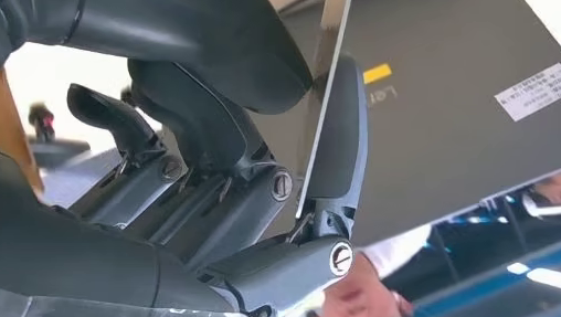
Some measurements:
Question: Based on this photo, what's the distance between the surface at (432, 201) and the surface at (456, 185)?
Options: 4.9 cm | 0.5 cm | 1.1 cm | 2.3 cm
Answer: 2.3 cm

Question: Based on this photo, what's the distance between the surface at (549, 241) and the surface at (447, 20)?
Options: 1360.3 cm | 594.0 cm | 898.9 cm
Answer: 594.0 cm

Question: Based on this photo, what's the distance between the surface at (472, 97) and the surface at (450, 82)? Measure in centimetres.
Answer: 2.3 cm

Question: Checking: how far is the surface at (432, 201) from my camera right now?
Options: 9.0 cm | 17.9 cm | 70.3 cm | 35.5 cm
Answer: 35.5 cm

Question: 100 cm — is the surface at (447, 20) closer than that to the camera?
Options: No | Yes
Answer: Yes

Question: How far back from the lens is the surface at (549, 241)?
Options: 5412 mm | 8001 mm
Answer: 5412 mm

